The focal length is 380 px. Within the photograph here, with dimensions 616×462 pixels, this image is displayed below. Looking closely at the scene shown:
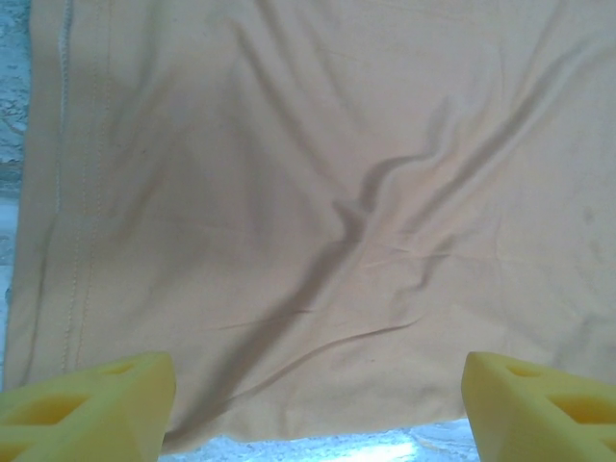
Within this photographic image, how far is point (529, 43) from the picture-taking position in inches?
10.97

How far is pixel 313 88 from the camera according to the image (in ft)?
0.708

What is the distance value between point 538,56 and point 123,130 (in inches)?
11.46

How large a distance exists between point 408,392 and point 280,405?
74 millimetres

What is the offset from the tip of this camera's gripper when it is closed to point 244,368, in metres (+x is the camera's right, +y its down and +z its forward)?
(-0.034, 0.031, 0.090)

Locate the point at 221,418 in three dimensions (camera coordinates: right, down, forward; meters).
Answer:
(-0.043, 0.088, 0.177)

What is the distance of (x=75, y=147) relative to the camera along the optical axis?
0.172 metres

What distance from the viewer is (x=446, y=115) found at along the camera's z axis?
0.245 meters

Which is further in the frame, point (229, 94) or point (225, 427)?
point (229, 94)

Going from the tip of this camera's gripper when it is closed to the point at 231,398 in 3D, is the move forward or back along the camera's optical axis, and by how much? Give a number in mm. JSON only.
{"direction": "forward", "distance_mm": 86}

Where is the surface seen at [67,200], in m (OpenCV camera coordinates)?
(-0.110, -0.014, 0.169)

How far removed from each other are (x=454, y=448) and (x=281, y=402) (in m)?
0.111

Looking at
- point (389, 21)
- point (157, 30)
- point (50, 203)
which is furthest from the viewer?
point (389, 21)

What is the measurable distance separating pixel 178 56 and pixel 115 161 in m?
0.064

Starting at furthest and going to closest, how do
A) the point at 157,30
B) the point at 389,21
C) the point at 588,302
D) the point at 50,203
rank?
the point at 588,302 > the point at 389,21 > the point at 157,30 > the point at 50,203

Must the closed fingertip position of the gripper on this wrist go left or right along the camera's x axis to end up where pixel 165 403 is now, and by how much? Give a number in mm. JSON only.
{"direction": "left", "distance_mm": 37}

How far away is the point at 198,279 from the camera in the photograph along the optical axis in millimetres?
183

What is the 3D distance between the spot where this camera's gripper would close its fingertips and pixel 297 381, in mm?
107

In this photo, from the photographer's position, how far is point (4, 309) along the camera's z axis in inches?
6.17

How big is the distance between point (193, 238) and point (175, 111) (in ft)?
0.213

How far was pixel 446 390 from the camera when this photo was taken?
0.722 ft

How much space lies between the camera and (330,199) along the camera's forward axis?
0.211m

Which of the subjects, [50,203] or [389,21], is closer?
[50,203]

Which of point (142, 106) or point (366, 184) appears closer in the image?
point (142, 106)

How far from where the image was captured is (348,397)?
0.199 metres

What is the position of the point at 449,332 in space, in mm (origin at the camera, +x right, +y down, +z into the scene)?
(82, 61, 226)

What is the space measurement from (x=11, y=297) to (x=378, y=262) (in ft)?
0.576
